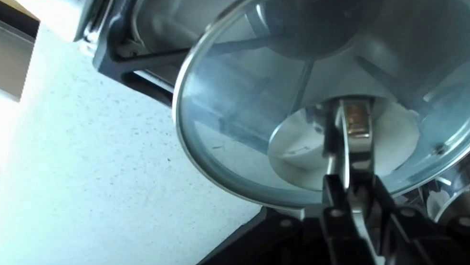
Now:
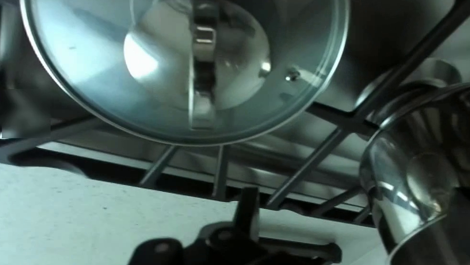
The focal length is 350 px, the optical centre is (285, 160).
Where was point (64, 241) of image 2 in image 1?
[123, 189]
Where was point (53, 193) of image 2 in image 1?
[131, 134]
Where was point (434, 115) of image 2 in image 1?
out of view
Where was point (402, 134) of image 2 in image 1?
hidden
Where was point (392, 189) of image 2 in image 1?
hidden
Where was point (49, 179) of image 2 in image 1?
[133, 118]
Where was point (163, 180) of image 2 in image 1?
hidden
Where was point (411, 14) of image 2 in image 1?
out of view
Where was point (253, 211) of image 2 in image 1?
on the gripper
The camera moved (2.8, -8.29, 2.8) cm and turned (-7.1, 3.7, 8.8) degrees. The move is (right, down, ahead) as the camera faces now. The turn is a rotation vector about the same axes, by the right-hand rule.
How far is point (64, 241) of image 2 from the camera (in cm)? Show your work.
Match in image 1: (123, 189)
Lens distortion: small
With the camera's turn undone = (123, 189) rotated by (7.1, -3.7, -8.8) degrees = (99, 173)
Disparity in y = 173 - 241 = -68 px
Pixels from centre = 173 - 160 = 13 px
Depth = (focal length * move down - pixels from centre * move ahead) / disparity = (350 * (-8.29) - 13 * 2.8) / (-68) = (-2901.5 - 36.4) / (-68) = -2937.9 / (-68) = 43.2 cm
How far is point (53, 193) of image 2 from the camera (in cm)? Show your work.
Match in image 1: (131, 134)
Lens distortion: small
With the camera's turn undone = (131, 134) rotated by (7.1, -3.7, -8.8) degrees = (95, 115)
Disparity in y = 115 - 193 = -78 px
Pixels from centre = 115 - 160 = -45 px
Depth = (focal length * move down - pixels from centre * move ahead) / disparity = (350 * (-8.29) - (-45) * 2.8) / (-78) = (-2901.5 - (-126)) / (-78) = -2775.5 / (-78) = 35.6 cm
